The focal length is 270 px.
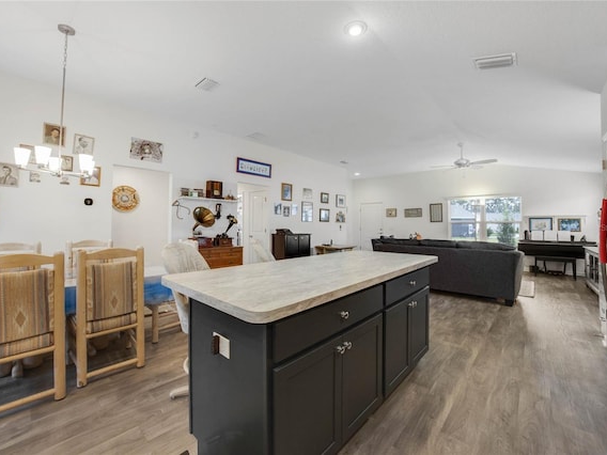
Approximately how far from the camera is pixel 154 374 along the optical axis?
216cm

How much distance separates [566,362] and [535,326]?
3.21 ft

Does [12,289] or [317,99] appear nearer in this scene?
[12,289]

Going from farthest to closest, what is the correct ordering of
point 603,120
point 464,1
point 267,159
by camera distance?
point 267,159 → point 603,120 → point 464,1

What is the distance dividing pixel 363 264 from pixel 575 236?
302 inches

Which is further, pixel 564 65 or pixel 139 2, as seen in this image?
pixel 564 65

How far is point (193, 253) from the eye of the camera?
1940 mm

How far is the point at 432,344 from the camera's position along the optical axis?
110 inches

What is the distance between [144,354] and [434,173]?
8852 millimetres

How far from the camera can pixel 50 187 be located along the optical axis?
343cm

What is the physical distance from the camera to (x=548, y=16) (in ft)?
6.52

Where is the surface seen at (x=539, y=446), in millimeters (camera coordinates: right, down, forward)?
(1286, 1201, 1508)

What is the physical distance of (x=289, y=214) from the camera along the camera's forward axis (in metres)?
6.69

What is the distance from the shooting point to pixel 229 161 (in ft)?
17.5

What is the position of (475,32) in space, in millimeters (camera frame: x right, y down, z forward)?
(1393, -1591, 2231)

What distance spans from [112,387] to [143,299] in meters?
0.66

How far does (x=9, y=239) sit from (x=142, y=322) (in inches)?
96.7

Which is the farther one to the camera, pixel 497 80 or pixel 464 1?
pixel 497 80

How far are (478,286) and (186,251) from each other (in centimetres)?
439

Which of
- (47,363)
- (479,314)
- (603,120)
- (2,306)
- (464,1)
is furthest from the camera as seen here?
(479,314)

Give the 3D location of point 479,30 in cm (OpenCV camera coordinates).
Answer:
(141, -159, 220)

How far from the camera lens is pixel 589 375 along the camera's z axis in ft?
7.29

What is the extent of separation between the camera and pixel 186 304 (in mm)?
1686
